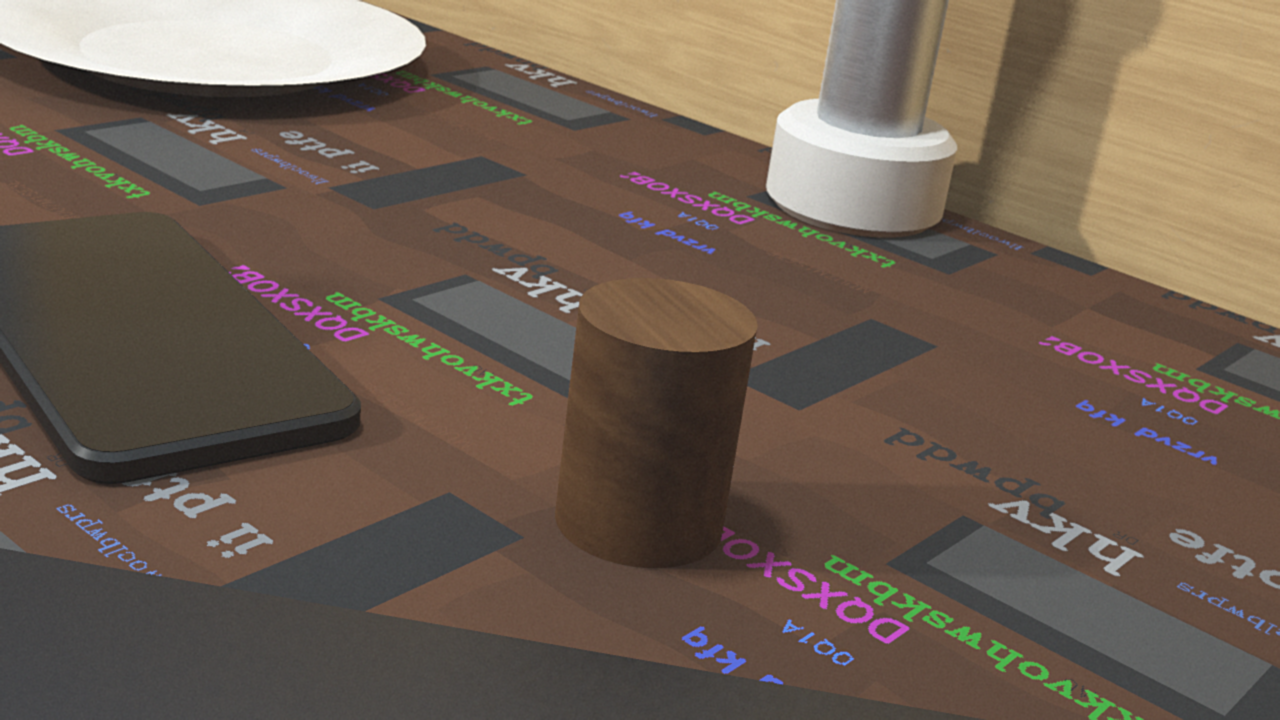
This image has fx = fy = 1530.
Does the camera see the cylinder @ (653, 420) at a greater distance than the phone @ (153, 352)? No.
What is the depth value of the plate @ (213, 42)? No need to be exact. Tell me briefly. Somewhere near 68 centimetres.
I'd like the distance from the camera to the spot at pixel (639, 491). No need to be exact. Tell me briefly. Roughly 34 centimetres.
What distance separates the spot at pixel (174, 46) from the camera? No need to be exact. Tell me briefly. Somewhere near 67 centimetres.
Tell me the distance between the plate @ (213, 42) and the spot at pixel (665, 403). No need to be exact. Tell me briefly. Straight line: 43 centimetres.
I want to know how far the spot at pixel (665, 403) is from the camera. No need to be exact. Tell me briefly. 33 centimetres from the camera.
